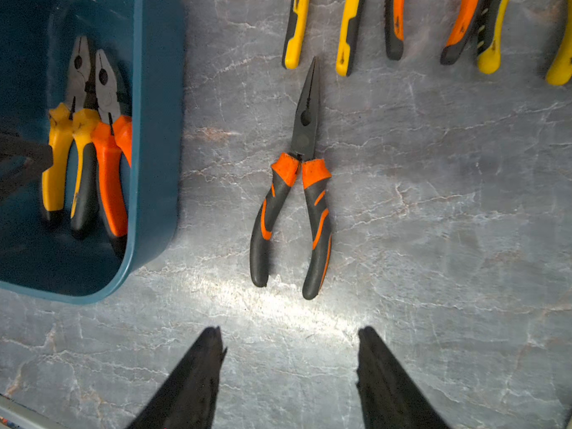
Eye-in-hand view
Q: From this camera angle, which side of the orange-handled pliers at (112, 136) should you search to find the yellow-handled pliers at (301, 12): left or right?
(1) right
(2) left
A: 1
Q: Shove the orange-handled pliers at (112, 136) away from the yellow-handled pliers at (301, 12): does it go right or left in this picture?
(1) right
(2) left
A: 2
